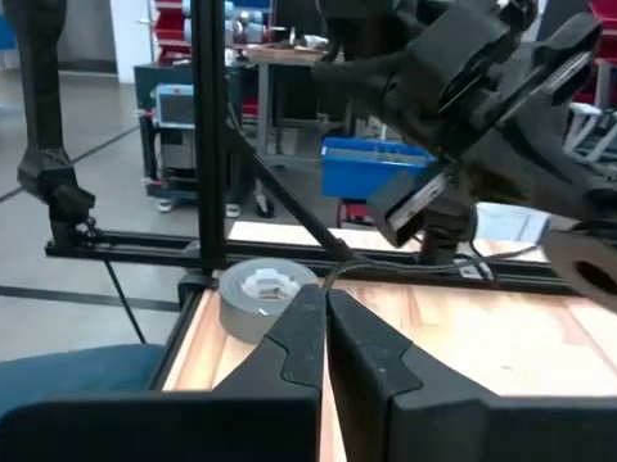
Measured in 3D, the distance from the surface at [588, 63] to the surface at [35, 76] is 63.1 cm.
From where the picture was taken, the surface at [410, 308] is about 60.8 cm away.
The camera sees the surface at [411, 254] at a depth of 71.3 cm.
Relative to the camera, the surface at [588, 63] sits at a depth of 28.7 cm.
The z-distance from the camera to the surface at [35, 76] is 55.2 cm.
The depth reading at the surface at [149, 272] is 195.3 cm.
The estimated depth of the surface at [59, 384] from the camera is 55.0 cm.
